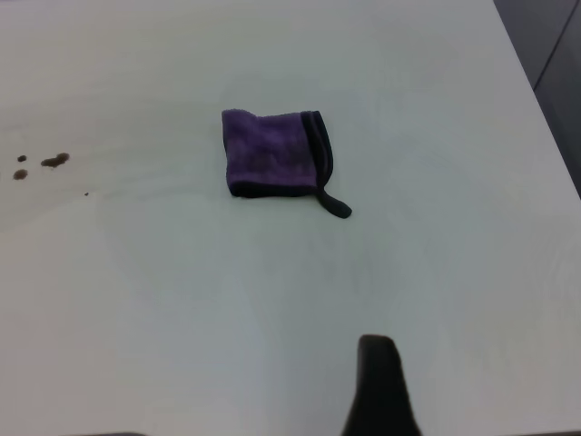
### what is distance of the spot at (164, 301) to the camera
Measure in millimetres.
Around 514 millimetres

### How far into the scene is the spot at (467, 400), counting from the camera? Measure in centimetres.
Around 46.6 centimetres

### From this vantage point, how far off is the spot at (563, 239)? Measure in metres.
Around 0.555 metres

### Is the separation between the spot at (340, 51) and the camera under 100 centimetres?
Yes

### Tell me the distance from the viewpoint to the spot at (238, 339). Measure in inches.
Around 19.4 inches

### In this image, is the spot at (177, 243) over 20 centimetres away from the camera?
Yes

